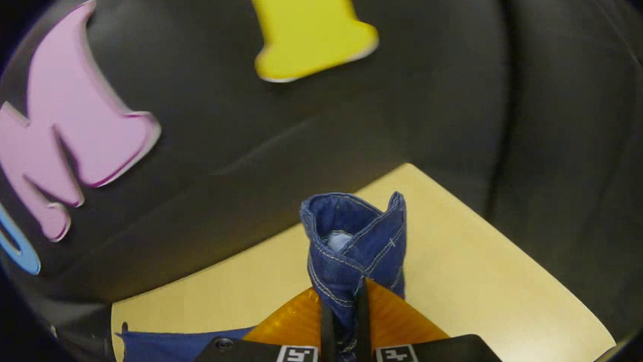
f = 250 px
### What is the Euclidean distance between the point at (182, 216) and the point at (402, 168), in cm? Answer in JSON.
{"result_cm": 41.9}

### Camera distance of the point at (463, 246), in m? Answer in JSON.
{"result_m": 0.291}

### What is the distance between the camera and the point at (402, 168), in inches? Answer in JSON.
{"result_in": 18.3}

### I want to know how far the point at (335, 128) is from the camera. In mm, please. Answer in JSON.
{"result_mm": 348}

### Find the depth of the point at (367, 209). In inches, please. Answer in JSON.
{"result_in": 6.7}

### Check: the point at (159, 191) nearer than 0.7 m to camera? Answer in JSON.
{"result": true}

